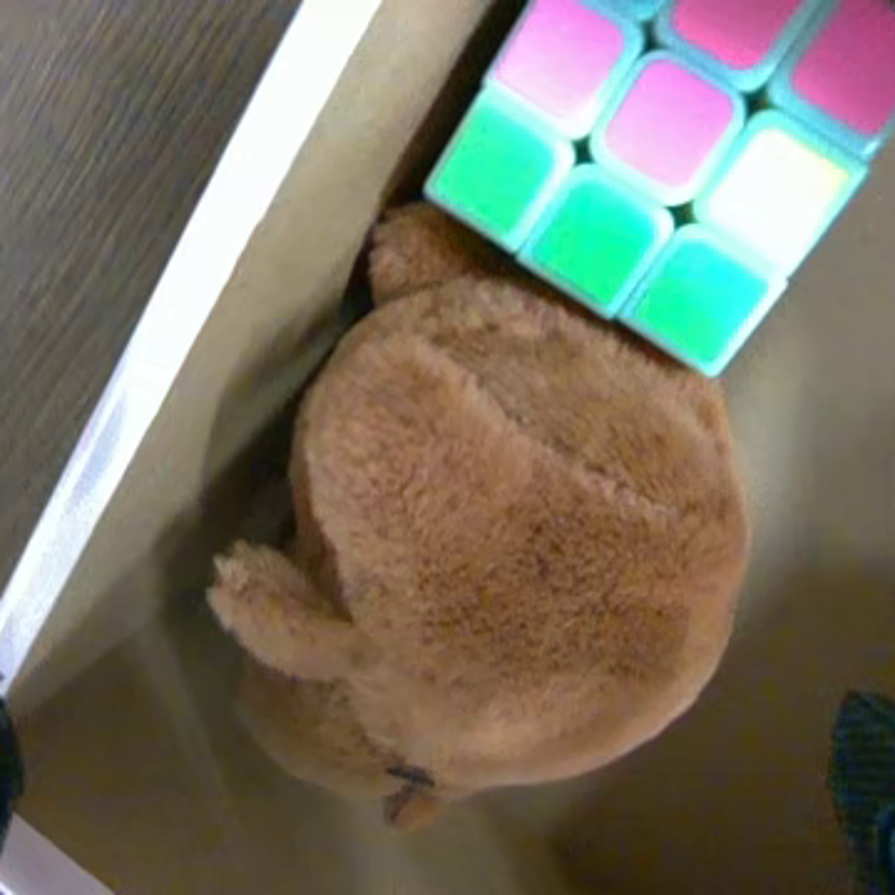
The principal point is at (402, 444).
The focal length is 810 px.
Input: what's the x/y/z offset of the brown plush toy from the fingertips in millimetres? camera axes: x right, y down, z forward
Output: (11, -7, 24)
